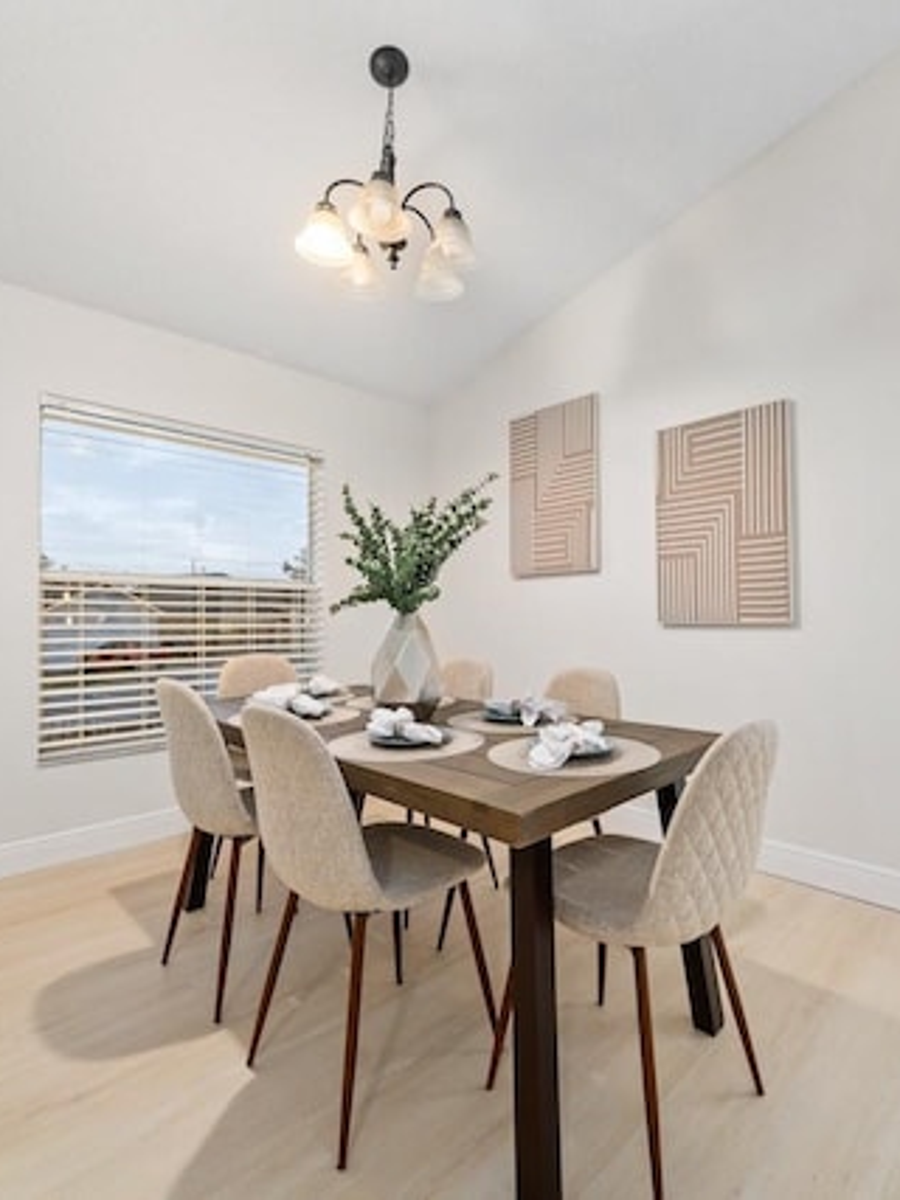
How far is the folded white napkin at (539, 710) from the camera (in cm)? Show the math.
Edges: (511, 711), (568, 710)
Real size ~ 16.7 cm
Size in pixels = sqrt((568 - 511)**2 + (711 - 710)**2) = 57 px
Focal length ~ 660 px
Distance from the camera = focal length * real size / size in pixels = 660 * 16.7 / 57 = 193.4 cm
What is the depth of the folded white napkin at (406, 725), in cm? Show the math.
Edges: (365, 731), (447, 733)
Real size ~ 20.8 cm
Size in pixels = sqrt((447 - 365)**2 + (733 - 731)**2) = 82 px
Distance from the camera = focal length * real size / size in pixels = 660 * 20.8 / 82 = 167.4 cm
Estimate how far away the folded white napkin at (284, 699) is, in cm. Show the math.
Edges: (256, 691), (331, 711)
Real size ~ 24.9 cm
Size in pixels = sqrt((331 - 256)**2 + (711 - 691)**2) = 78 px
Distance from the camera = focal length * real size / size in pixels = 660 * 24.9 / 78 = 210.7 cm
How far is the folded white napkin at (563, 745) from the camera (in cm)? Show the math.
Edges: (526, 761), (608, 738)
Real size ~ 19.3 cm
Size in pixels = sqrt((608 - 526)**2 + (761 - 738)**2) = 85 px
Distance from the camera = focal length * real size / size in pixels = 660 * 19.3 / 85 = 149.9 cm
